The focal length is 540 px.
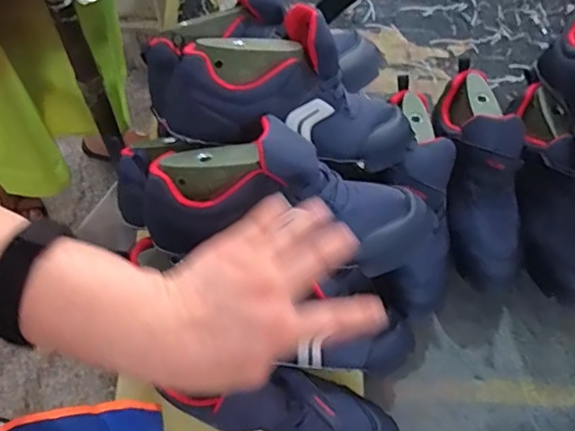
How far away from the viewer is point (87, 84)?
35.28 inches

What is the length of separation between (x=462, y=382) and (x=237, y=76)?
43.9 centimetres

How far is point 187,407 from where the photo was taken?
0.49 metres

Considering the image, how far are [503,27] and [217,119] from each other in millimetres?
537

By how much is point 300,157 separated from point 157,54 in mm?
198

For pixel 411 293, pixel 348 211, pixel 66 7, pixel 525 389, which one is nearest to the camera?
pixel 348 211

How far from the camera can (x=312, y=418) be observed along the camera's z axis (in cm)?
51.6

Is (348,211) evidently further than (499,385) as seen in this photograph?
No

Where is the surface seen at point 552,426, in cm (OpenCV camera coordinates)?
(31.1, 24.9, 64.4)

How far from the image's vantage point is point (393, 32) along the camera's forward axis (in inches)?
31.51

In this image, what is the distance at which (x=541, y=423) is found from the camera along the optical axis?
0.64 meters

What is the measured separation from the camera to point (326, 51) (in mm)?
504

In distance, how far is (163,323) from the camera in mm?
311

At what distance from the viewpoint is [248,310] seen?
1.085ft

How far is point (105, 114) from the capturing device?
96.5cm

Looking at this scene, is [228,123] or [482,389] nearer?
[228,123]

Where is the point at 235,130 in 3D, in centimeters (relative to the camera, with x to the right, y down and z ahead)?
(-4.8, -7.8, 50.4)

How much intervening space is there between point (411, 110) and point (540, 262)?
0.23 metres

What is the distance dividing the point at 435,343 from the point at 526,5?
532 millimetres

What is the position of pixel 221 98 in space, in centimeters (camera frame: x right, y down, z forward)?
(-5.9, -10.4, 48.4)

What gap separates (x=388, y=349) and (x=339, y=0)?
13.73 inches

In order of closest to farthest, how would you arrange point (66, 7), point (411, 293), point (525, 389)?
point (411, 293)
point (525, 389)
point (66, 7)
